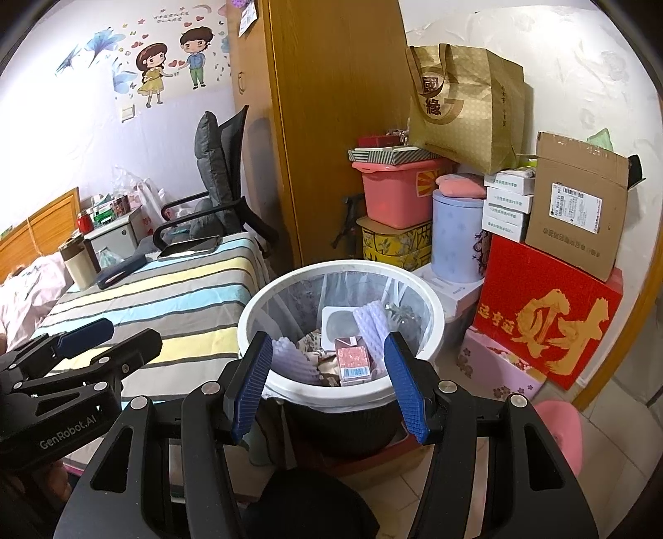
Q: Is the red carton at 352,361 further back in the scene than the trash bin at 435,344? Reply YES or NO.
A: YES
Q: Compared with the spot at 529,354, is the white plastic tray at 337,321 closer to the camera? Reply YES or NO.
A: YES
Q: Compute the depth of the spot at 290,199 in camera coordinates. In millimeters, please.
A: 768 millimeters
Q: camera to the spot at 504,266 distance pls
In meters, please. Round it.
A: 0.52 meters
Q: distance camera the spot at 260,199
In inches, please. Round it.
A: 41 inches
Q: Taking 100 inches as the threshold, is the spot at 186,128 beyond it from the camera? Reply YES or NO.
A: NO
